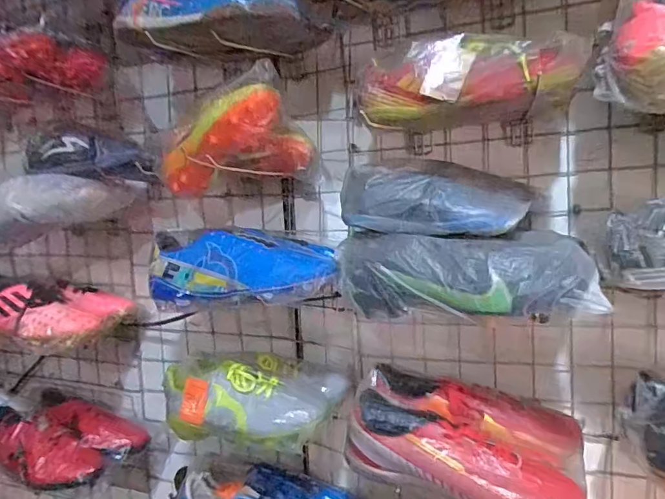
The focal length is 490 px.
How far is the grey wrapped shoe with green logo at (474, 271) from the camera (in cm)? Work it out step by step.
Opposite edges: (340, 276), (598, 276)
True size ≈ 29.5 cm
Size in the image = 598 − 340 = 258 px
Depth = focal length × true size ÷ size in the image = 490 × 29.5 ÷ 258 = 56.0 cm
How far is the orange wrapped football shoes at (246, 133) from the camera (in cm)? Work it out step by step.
Opposite edges: (160, 172), (311, 141)
True size ≈ 20.9 cm
Size in the image = √((311 − 160)² + (172 − 141)²) = 154 px
Depth = focal length × true size ÷ size in the image = 490 × 20.9 ÷ 154 = 66.5 cm
